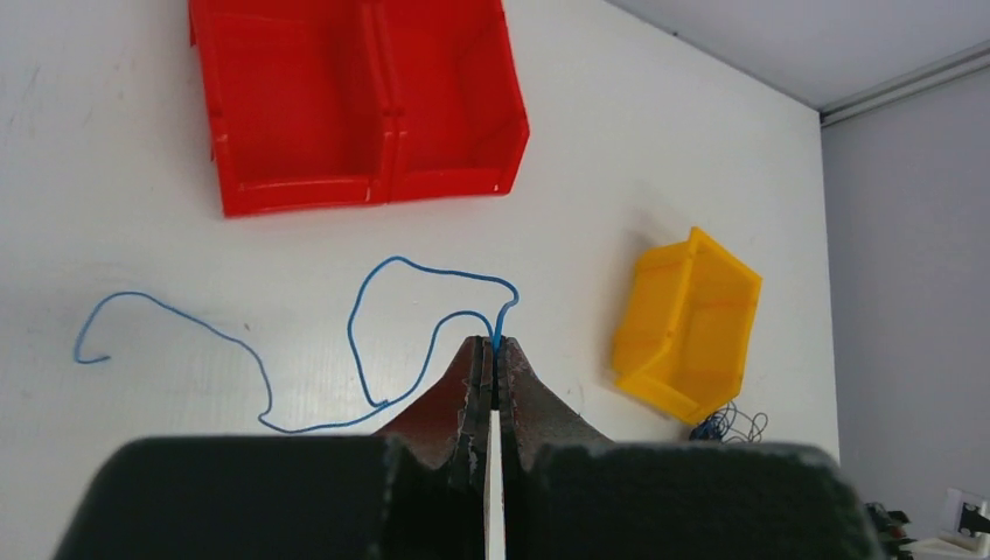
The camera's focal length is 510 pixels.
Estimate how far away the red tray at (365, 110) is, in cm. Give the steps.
Physical size ~ 23.6 cm
Opposite edges: (208, 108), (517, 83)
Size in pixels = sqrt((517 - 208)**2 + (108 - 83)**2) = 310 px
Distance = focal length * physical size / size in pixels = 510 * 23.6 / 310 = 38.8 cm
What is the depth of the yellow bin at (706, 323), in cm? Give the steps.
Physical size ~ 18.3 cm
Opposite edges: (662, 409), (714, 242)
Size in pixels = sqrt((714 - 662)**2 + (409 - 242)**2) = 175 px
Distance = focal length * physical size / size in pixels = 510 * 18.3 / 175 = 53.3 cm
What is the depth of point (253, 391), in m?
0.374
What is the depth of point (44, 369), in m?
0.318
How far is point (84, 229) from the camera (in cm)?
33.6
